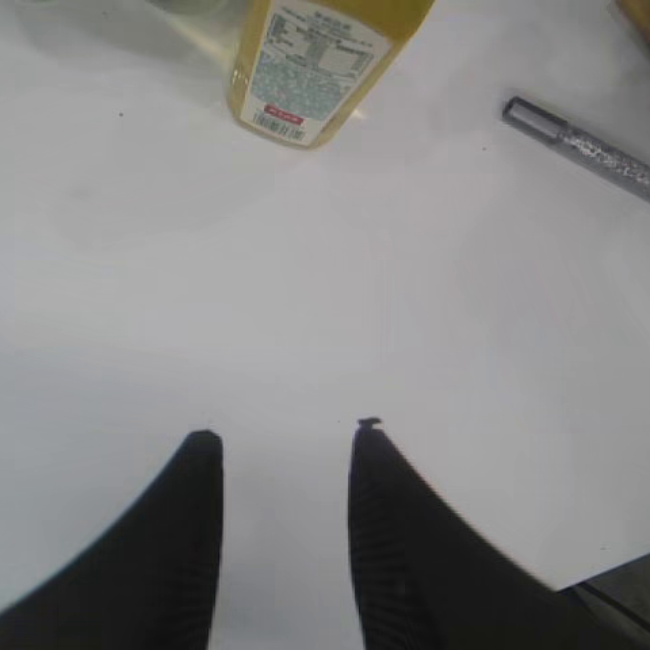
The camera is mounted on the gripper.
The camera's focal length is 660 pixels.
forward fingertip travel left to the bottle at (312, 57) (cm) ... 15.9
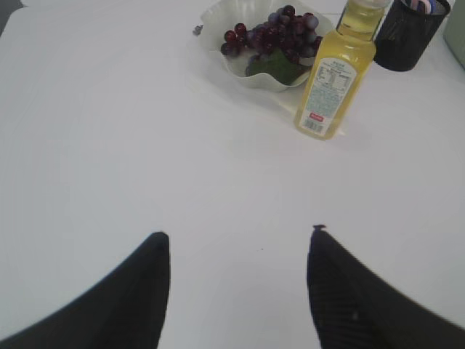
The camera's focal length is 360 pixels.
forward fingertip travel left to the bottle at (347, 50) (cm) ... 30.0
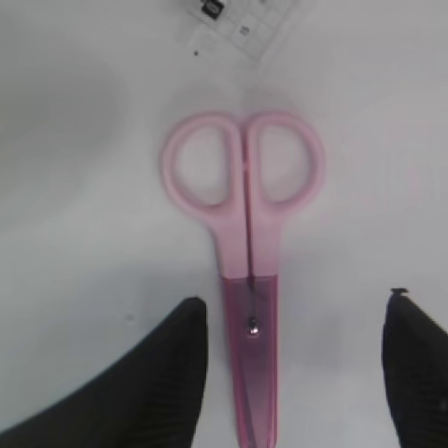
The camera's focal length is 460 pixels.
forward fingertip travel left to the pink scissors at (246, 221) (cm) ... 3.9
